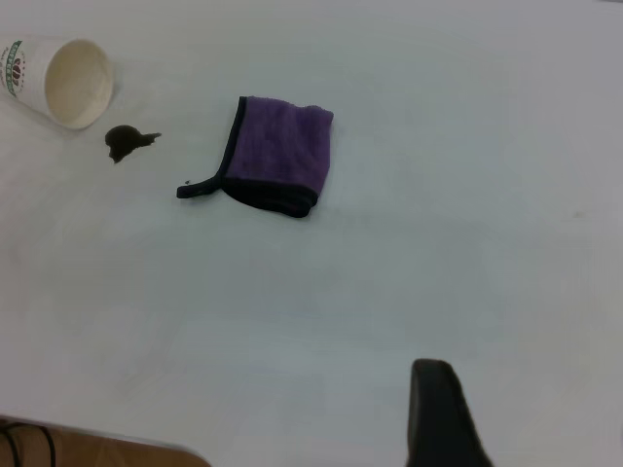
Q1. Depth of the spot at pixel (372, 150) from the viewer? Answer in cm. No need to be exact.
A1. 59 cm

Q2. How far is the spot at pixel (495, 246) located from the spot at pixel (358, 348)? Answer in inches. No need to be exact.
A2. 6 in

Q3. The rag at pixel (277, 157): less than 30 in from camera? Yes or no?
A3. yes

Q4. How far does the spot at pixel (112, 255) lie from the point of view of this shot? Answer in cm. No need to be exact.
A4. 54 cm

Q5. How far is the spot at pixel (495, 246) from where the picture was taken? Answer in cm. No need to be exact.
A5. 54 cm

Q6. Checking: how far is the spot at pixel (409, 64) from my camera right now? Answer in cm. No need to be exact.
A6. 64 cm

